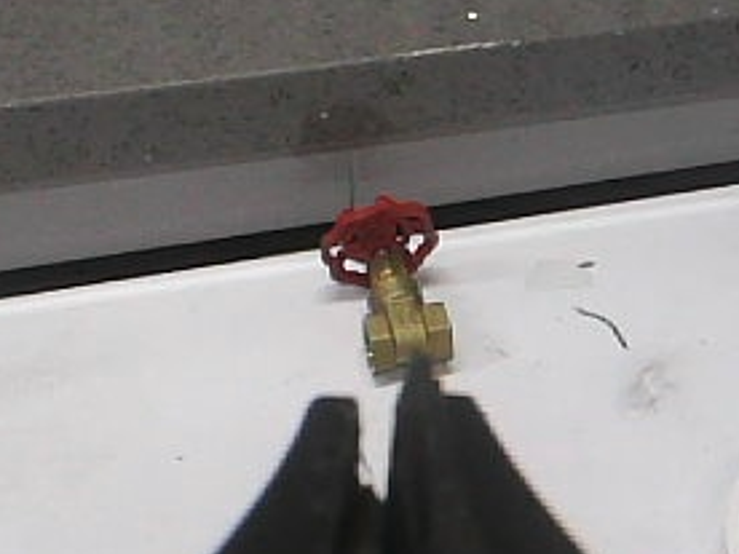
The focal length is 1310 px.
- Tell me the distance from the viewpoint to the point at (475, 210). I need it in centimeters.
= 63.2
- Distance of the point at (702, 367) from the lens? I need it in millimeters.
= 534
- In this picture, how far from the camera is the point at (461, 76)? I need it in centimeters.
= 57.8
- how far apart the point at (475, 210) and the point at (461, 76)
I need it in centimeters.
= 7.9
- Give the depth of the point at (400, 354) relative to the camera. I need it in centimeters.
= 53.0
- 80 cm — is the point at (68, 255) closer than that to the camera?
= Yes.
